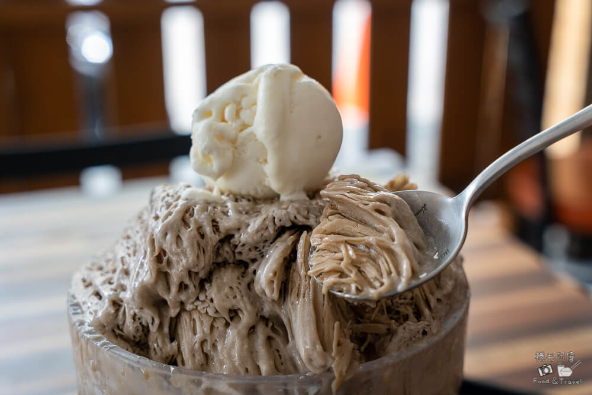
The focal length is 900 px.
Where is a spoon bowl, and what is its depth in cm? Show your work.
Location: (436, 230)
Opposite edges: (434, 192), (437, 272)
Apparent span = sqrt((437 - 434)**2 + (272 - 192)**2) = 80 px
Real span ~ 2.6 cm
Depth = focal length * real span / apparent span = 900 * 2.6 / 80 = 29.2 cm
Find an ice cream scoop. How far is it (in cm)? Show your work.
Location: (267, 134)
Opposite edges: (190, 152), (340, 118)
Apparent span = sqrt((340 - 190)**2 + (152 - 118)**2) = 154 px
Real span ~ 5.2 cm
Depth = focal length * real span / apparent span = 900 * 5.2 / 154 = 30.4 cm
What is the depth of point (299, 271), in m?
0.283
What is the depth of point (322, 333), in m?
0.276
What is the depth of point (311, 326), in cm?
27.5
